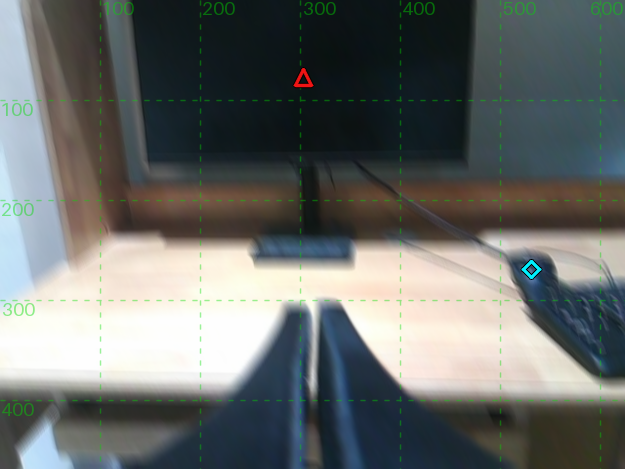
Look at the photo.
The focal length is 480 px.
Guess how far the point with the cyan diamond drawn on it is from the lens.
approx. 26.4 inches
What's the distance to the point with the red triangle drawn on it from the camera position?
approx. 30.8 inches
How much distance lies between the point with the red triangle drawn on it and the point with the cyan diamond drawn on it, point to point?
approx. 17.6 inches
